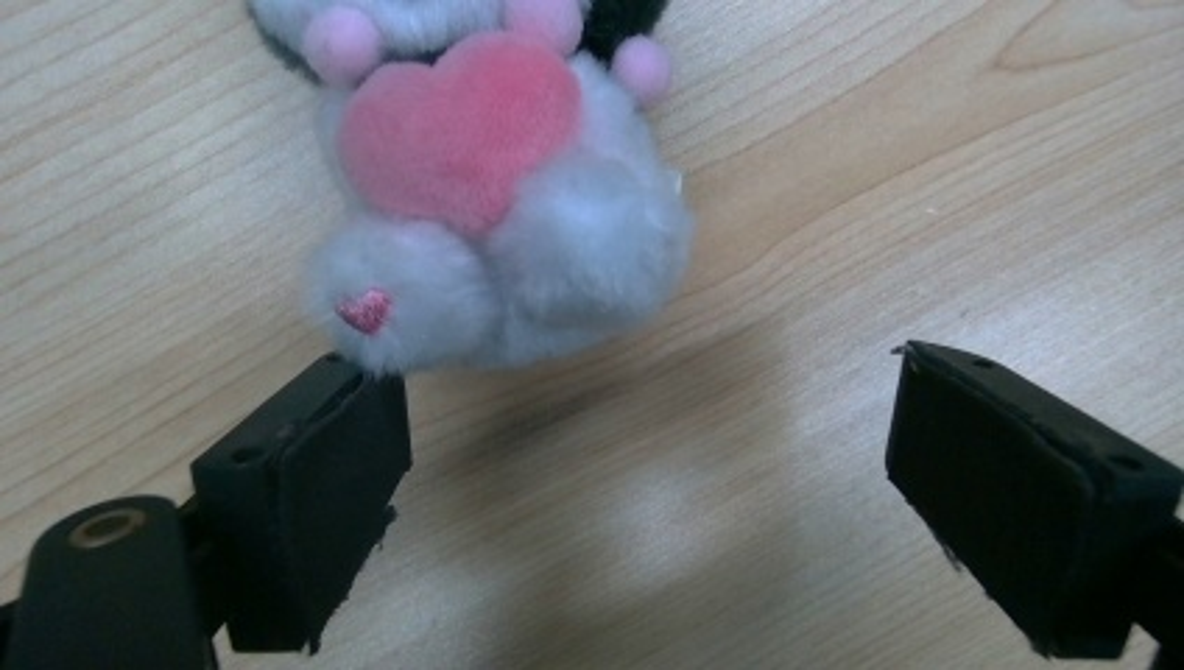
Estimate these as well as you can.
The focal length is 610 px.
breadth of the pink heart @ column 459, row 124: 2.8 cm
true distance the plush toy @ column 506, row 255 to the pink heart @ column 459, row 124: 1.7 cm
